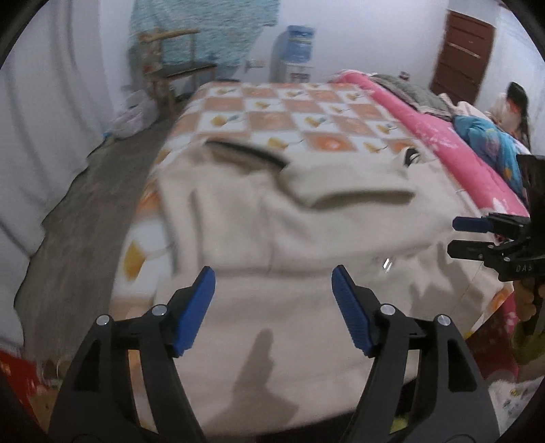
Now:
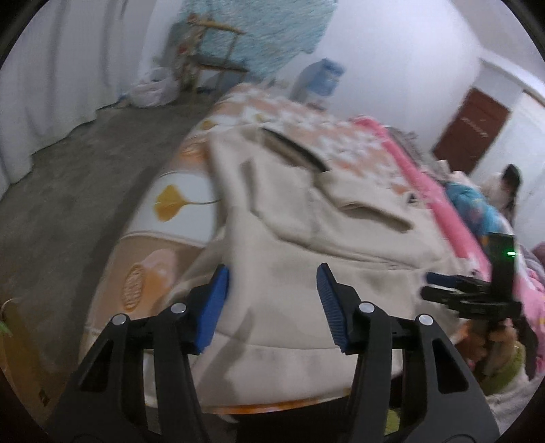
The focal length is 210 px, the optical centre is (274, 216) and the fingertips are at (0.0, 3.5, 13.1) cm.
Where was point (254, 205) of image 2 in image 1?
[203, 242]
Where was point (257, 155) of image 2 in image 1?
[203, 179]
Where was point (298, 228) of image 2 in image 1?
[253, 256]
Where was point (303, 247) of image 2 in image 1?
[264, 275]
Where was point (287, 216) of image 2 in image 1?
[239, 245]
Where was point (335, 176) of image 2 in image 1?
[297, 169]
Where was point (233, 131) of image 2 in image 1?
[180, 157]
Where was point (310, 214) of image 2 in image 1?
[267, 232]
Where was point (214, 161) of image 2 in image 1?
[163, 202]
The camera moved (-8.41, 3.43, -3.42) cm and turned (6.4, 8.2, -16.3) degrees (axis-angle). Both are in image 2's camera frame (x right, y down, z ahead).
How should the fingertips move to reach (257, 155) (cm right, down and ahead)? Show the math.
In image 1: (203, 179)
Lens distortion: small
With the camera's turn undone = (203, 179) rotated by (-6.4, -8.2, 16.3) degrees = (180, 178)
Disparity in x = 180 - 257 = -77 px
Pixels from centre = 180 - 274 = -94 px
Depth = (focal length * move right - pixels from centre * move ahead) / disparity = (210 * (-8.41) - (-94) * (-3.42)) / (-77) = (-1766.1 - 321.48) / (-77) = -2087.58 / (-77) = 27.1 cm
Right of the camera ≈ -2.2 cm
Down from the camera ≈ -8.2 cm
Offset = (right, down, depth) - fingertips = (-2.2, -8.2, 27.1) - (0.0, 3.5, 13.1) = (-2.2, -11.7, 14.0) cm
Would closing now pinch that exact spot? no
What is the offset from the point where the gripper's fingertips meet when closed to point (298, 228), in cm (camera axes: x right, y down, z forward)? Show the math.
In image 1: (253, 256)
Lens distortion: small
With the camera's turn undone = (253, 256) rotated by (-6.4, -8.2, 16.3) degrees = (207, 270)
Disparity in x = 207 - 298 = -91 px
Pixels from centre = 207 - 274 = -67 px
Depth = (focal length * move right - pixels from centre * move ahead) / disparity = (210 * (-8.41) - (-67) * (-3.42)) / (-91) = (-1766.1 - 229.14) / (-91) = -1995.24 / (-91) = 21.9 cm
Right of the camera = (x - centre x) * depth / focal length = (298 - 274) * 21.9 / 210 = 2.5 cm
Down from the camera = (y - centre y) * depth / focal length = (228 - 216) * 21.9 / 210 = 1.3 cm
Offset = (right, down, depth) - fingertips = (2.5, 1.3, 21.9) - (0.0, 3.5, 13.1) = (2.5, -2.2, 8.8) cm
Would closing now pinch that exact spot? no
